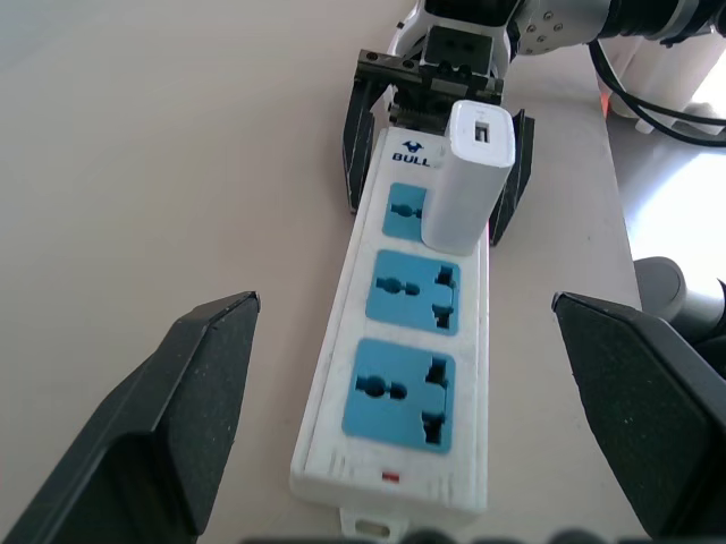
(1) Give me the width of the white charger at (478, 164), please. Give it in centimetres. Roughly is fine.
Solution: 2 cm
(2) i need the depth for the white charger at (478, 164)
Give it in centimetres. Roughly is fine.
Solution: 14 cm
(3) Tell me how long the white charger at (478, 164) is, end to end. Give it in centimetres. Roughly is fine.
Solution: 6 cm
